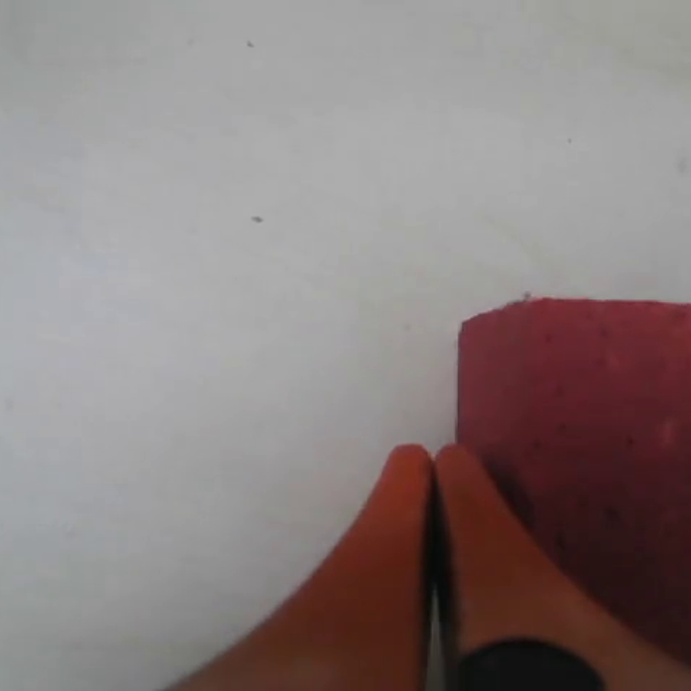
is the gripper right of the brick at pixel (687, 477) nope
